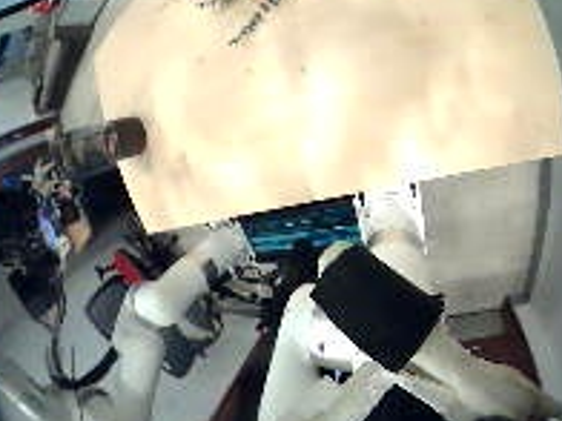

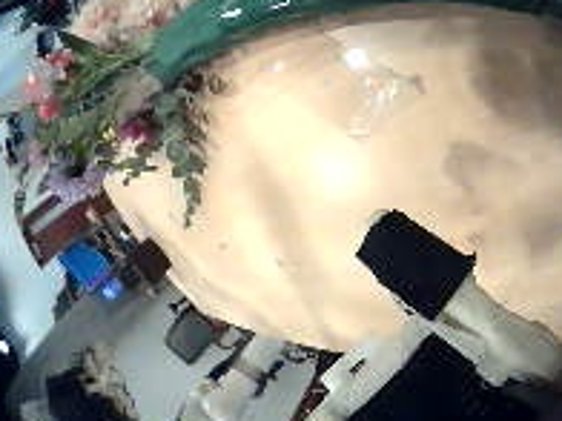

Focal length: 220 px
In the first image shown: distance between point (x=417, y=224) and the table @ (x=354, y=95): 0.27 metres.
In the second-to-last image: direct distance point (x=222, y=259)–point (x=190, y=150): 0.29 metres.
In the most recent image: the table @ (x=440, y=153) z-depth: 0.10 metres.
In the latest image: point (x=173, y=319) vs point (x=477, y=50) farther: Point (x=173, y=319).
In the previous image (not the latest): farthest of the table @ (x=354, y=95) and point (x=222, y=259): Point (x=222, y=259).
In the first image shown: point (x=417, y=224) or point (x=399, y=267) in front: Point (x=399, y=267).
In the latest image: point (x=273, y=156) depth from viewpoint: 0.18 metres.
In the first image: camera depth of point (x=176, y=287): 0.44 metres.
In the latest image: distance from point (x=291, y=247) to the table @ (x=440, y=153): 0.17 metres.
